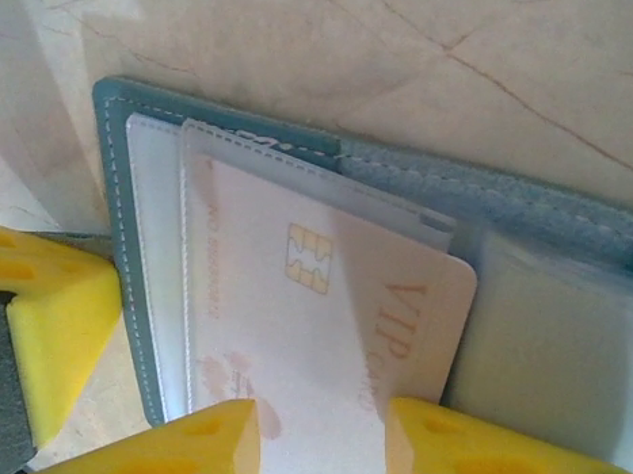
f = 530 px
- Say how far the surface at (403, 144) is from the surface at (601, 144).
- 3 cm
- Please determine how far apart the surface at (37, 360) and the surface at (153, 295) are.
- 3 cm
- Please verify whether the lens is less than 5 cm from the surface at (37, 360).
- Nope
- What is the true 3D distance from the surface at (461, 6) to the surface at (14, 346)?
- 9 cm
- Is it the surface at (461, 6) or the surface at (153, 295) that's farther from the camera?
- The surface at (153, 295)
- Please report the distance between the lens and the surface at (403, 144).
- 8 cm
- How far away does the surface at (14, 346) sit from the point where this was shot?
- 10 cm
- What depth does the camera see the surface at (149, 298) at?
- 13 cm
